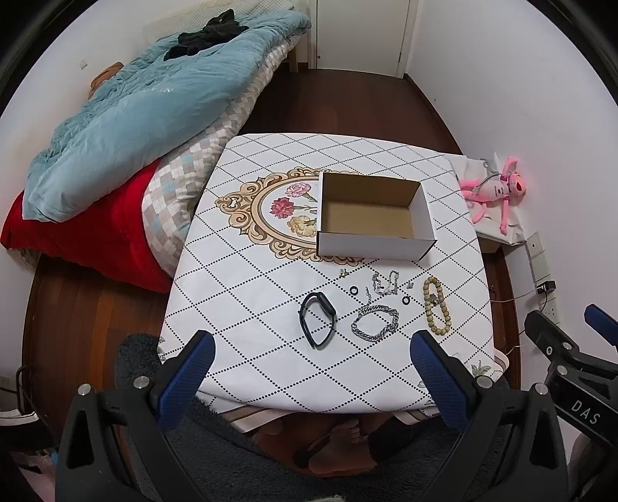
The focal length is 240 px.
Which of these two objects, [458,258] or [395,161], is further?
[395,161]

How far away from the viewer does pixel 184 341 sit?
12.39 inches

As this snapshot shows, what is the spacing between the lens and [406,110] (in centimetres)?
138.5

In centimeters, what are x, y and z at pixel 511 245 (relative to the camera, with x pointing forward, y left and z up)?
(72.3, -83.7, 7.0)

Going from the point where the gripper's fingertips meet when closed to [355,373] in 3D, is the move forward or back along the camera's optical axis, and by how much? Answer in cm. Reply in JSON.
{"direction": "forward", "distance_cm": 17.0}

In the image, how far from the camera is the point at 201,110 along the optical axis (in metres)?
0.449

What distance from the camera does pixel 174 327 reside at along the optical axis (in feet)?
1.054

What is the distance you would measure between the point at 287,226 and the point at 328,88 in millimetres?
1716

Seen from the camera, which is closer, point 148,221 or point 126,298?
point 148,221

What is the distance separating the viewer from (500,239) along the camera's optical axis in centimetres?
68.7

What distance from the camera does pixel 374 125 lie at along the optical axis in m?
1.261

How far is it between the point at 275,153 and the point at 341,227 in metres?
0.243

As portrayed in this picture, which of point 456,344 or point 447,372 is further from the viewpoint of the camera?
point 456,344

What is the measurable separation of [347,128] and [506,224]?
1.016 metres

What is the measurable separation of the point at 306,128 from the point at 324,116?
19.3 cm

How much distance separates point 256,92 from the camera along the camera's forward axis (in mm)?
694

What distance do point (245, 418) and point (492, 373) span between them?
418mm

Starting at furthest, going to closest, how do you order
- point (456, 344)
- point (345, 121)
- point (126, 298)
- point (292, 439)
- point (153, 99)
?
point (345, 121) → point (126, 298) → point (292, 439) → point (153, 99) → point (456, 344)

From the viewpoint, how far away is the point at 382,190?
1.280 ft

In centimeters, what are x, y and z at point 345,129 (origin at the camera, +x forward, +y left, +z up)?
(122.9, -19.9, 78.2)

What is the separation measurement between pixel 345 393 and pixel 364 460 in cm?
30.2

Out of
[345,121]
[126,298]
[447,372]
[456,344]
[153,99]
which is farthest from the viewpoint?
[345,121]

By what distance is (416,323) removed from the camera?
330mm

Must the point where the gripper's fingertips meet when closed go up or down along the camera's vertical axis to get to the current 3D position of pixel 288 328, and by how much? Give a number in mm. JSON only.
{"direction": "down", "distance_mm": 59}

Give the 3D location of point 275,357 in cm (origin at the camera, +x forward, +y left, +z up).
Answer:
(31.1, 4.9, -13.3)

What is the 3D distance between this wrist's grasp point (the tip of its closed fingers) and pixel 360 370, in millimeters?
219

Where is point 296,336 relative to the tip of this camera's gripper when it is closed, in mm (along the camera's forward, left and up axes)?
(194, 20, -70)
